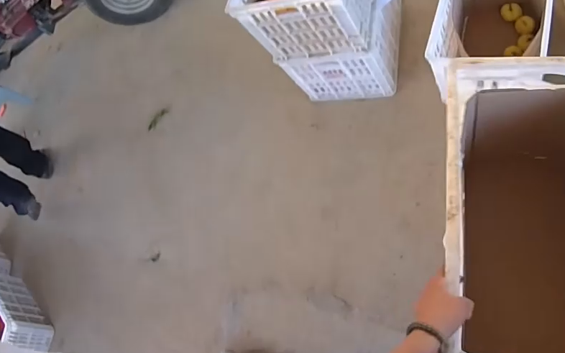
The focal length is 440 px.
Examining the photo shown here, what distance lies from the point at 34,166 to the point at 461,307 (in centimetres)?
230.8

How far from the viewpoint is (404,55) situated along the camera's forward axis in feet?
4.851

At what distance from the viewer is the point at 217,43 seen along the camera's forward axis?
1933 millimetres

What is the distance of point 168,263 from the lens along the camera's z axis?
169.4 centimetres

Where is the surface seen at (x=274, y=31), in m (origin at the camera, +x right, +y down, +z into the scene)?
(-0.029, -0.418, 1.237)

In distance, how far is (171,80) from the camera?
201.3 cm

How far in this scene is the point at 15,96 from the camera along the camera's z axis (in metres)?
2.624

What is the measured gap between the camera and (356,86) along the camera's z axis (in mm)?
1473

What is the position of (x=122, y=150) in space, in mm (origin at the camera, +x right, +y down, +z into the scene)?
(-773, -105, 2033)

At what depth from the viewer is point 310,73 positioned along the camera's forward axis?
144.5 centimetres

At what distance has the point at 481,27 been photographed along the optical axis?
1.392 meters

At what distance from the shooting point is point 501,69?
0.625 m

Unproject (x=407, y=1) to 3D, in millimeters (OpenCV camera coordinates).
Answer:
(459, -653, 1508)

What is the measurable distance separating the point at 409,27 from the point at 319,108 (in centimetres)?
44.4
